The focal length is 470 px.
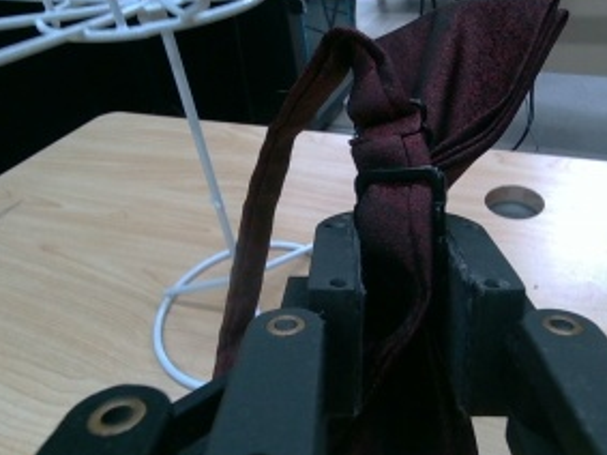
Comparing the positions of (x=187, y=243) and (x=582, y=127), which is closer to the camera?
(x=187, y=243)

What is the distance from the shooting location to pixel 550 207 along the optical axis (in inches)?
14.48

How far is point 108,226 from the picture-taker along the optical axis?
0.449m

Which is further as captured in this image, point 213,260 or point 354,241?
point 213,260

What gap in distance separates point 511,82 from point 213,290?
11.45 inches

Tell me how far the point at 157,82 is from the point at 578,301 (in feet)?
4.796

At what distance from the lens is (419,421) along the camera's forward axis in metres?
0.090

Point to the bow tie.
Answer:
(410, 166)

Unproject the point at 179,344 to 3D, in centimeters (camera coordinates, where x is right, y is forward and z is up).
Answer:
(-8.1, 32.3, -7.8)

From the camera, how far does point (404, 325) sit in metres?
0.087

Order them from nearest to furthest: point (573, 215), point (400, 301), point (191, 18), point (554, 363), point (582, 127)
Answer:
point (554, 363) < point (400, 301) < point (191, 18) < point (573, 215) < point (582, 127)

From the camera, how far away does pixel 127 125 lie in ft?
2.071

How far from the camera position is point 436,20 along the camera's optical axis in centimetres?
11.3

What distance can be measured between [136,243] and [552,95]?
2.002 metres

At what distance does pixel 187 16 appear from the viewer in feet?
0.605

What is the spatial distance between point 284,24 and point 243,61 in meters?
0.214

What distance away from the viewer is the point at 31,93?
125.2 cm

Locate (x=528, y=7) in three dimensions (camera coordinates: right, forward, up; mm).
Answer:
(51, 99, 50)
